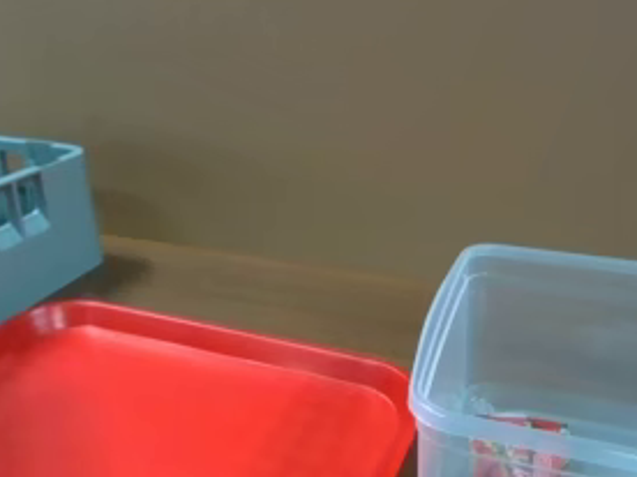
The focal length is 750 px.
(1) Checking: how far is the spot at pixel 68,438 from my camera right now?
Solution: It's roughly 0.41 m from the lens.
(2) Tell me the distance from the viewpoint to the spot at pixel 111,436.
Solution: Approximately 0.42 m.
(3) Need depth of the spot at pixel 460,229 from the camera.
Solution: Maybe 0.61 m.
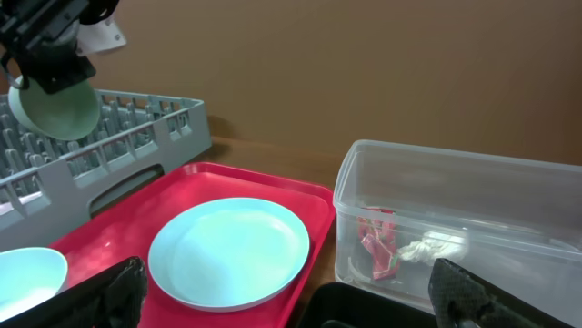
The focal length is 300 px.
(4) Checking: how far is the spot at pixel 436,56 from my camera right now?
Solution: It's roughly 0.50 m from the lens.
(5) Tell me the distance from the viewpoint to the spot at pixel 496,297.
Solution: Approximately 0.07 m.
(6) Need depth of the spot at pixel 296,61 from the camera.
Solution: Maybe 0.58 m.
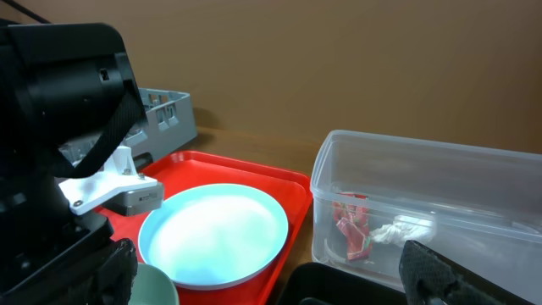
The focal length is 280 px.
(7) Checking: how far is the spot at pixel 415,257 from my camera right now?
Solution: It's roughly 0.09 m from the lens.
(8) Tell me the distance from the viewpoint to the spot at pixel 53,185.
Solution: Approximately 0.18 m.
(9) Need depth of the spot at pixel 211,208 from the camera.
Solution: Maybe 0.40 m.
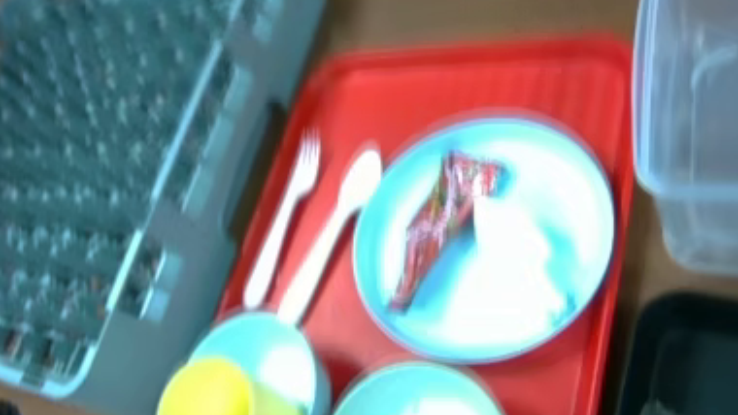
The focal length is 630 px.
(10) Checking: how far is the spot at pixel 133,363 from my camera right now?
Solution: It's roughly 0.47 m from the lens.
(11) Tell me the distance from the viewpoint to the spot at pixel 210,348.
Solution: Approximately 0.47 m.
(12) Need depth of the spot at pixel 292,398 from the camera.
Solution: Maybe 0.46 m.
